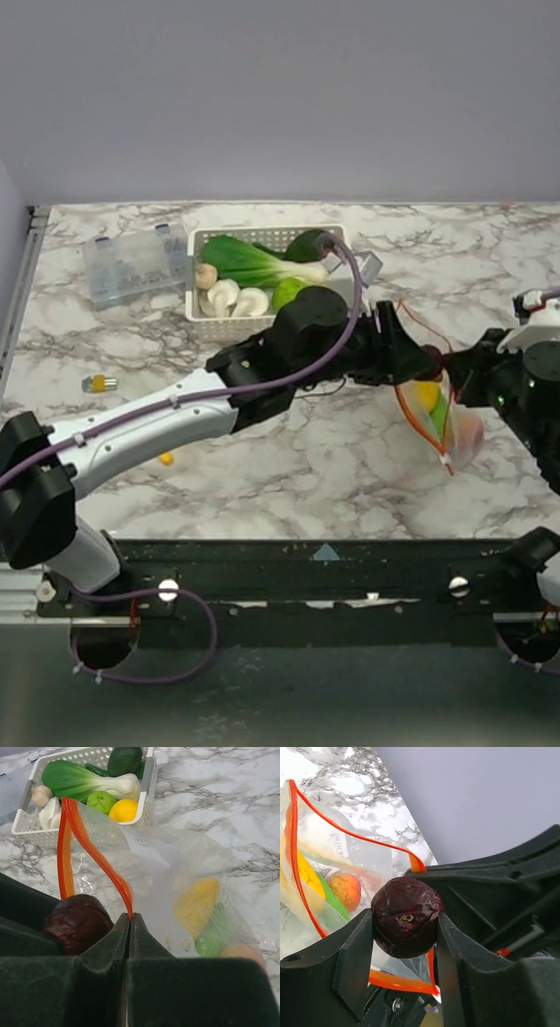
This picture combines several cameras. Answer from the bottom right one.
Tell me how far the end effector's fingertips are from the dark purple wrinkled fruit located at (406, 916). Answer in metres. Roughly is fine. 0.02
